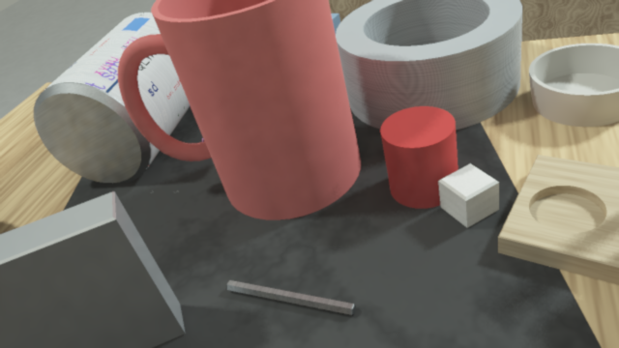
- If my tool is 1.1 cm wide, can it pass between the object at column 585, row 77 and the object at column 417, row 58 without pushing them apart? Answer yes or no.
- no
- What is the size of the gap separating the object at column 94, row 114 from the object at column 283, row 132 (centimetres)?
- 1.3 cm
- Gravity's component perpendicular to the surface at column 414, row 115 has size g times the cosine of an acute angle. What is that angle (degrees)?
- 0 deg
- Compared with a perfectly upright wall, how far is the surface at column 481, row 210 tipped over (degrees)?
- 0 deg
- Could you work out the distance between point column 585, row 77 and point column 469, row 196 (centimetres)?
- 13.9 cm
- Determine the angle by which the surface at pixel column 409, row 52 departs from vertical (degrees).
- 90 deg
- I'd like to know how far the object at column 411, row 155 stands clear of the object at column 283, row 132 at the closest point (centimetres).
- 2.0 cm
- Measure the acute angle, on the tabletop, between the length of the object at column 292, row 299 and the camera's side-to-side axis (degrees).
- 23 deg
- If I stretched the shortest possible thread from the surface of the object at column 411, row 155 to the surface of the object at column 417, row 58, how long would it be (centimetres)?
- 3.0 cm
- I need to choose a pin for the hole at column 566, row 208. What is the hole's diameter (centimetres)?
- 3.0 cm
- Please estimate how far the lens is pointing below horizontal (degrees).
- 36 deg
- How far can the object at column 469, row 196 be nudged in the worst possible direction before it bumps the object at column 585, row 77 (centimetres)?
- 7.0 cm
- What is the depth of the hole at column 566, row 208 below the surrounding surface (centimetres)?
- 0.5 cm
